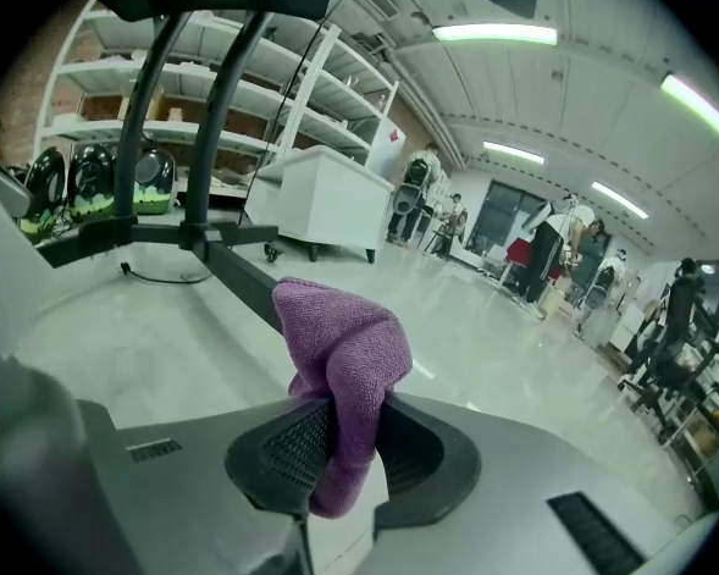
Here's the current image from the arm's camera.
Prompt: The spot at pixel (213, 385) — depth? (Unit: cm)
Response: 18.0 centimeters

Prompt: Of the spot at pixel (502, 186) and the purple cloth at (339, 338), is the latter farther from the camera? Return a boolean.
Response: false

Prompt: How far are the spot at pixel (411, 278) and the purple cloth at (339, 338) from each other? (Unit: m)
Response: 0.972 meters

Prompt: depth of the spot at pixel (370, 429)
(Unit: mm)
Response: 81 millimeters

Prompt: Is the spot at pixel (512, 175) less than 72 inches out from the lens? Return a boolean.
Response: false

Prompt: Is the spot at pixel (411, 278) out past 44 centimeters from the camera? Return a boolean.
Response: true

